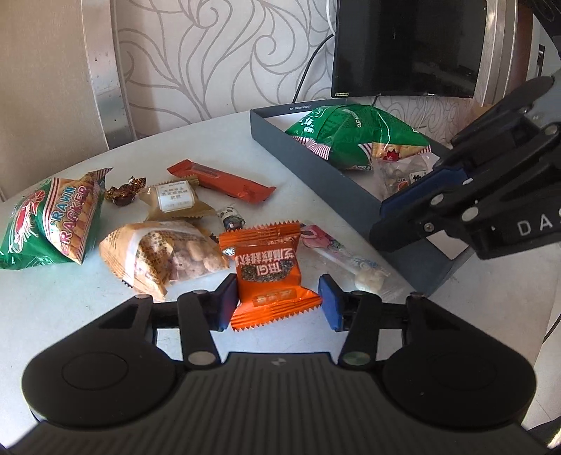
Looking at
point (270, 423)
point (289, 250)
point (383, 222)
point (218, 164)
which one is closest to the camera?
point (270, 423)

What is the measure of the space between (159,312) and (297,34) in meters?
0.628

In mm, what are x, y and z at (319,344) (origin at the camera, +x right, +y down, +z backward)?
(23, 73, -140)

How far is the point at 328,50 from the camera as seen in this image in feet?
1.840

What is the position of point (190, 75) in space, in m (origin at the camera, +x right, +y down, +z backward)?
(-0.182, -0.294, -0.453)

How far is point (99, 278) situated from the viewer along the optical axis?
6.67 inches

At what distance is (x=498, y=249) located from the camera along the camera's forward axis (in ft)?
0.217

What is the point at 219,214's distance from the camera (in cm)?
21.4

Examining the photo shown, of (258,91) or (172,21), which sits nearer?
(172,21)

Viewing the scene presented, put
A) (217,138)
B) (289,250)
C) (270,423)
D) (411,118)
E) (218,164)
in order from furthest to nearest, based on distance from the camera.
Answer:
(411,118) > (217,138) > (218,164) > (289,250) > (270,423)

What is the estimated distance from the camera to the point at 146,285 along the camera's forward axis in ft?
0.471

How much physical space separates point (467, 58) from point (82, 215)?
127.8cm

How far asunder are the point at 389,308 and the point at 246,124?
37.0cm

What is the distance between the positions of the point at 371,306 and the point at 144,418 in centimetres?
8.0

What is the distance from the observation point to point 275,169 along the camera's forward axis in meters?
0.285

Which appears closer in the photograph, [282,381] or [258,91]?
[282,381]

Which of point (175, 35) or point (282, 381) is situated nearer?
point (282, 381)

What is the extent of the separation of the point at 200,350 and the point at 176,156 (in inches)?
11.89

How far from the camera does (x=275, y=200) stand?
243 mm

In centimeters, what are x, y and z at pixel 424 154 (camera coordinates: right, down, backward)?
(15.4, -7.0, -24.4)

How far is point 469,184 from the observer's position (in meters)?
0.085

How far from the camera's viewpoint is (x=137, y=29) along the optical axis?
0.337m

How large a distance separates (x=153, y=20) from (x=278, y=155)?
387 mm
